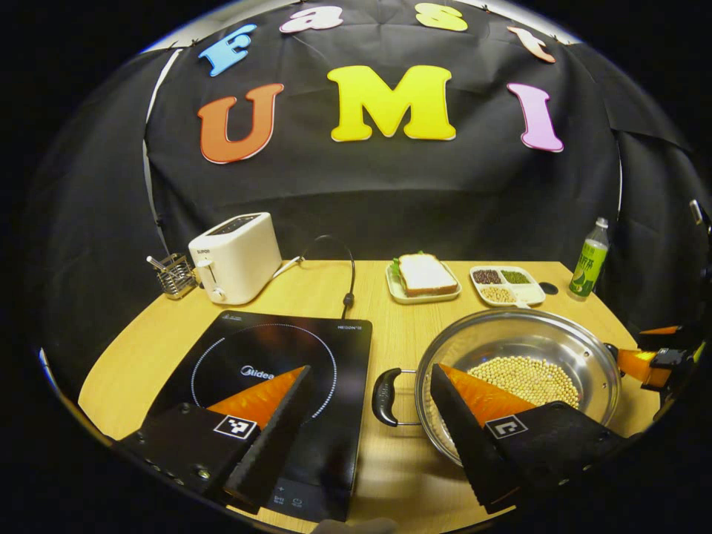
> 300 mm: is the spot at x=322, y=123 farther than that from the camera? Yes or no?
yes
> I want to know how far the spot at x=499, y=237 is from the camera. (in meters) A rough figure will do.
Looks like 0.62 m.
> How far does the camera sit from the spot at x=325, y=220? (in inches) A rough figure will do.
That's 26 in.
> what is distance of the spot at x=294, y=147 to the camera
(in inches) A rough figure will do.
About 23 in.
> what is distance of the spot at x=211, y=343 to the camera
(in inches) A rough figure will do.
Estimated at 12 in.
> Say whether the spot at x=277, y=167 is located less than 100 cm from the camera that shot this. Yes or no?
yes
